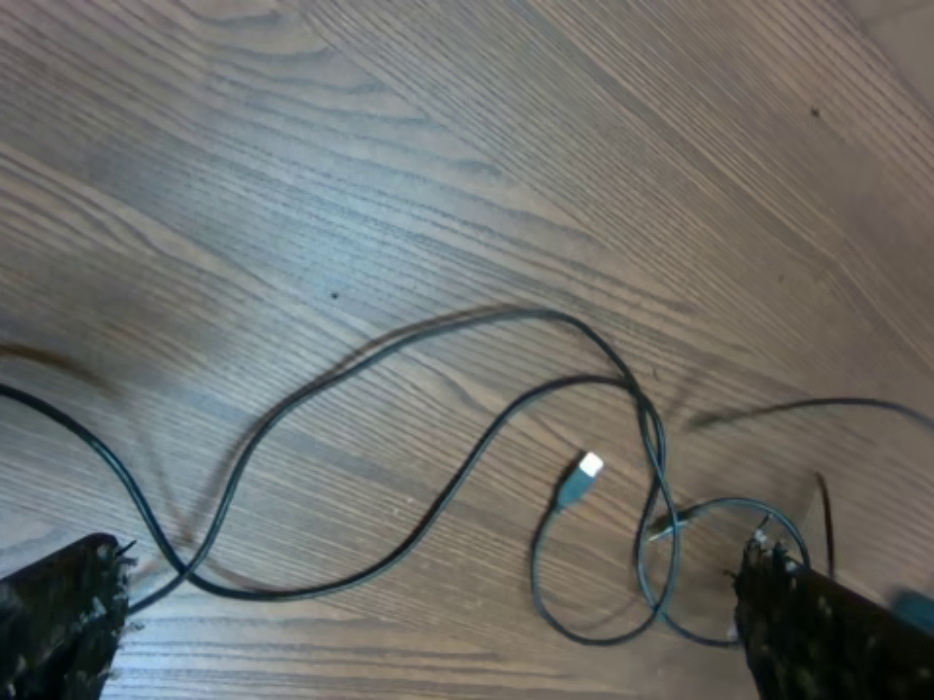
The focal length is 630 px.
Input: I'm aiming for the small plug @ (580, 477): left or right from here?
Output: Right.
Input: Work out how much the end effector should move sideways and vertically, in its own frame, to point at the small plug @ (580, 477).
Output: Right by 97 mm and down by 202 mm.
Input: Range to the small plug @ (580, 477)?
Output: 443 mm.
